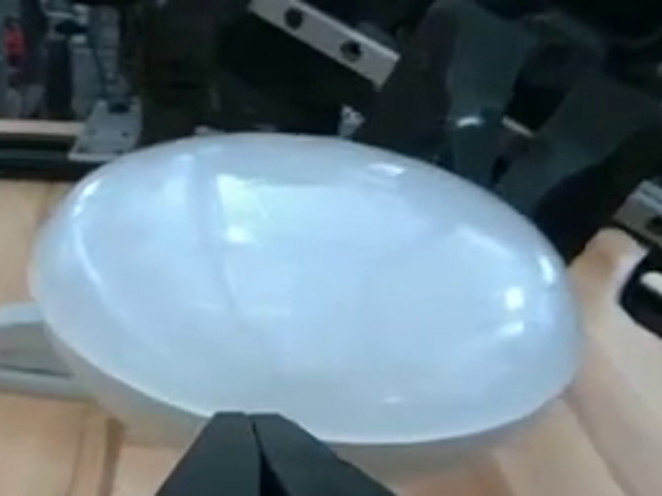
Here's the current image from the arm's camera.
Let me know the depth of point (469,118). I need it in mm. 221 mm or so.
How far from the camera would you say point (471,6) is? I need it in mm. Approximately 239 mm.
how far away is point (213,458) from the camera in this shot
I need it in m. Close to 0.085 m.
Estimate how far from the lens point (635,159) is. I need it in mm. It's roughly 243 mm from the lens.
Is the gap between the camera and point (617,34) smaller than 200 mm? no
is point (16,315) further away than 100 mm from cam yes
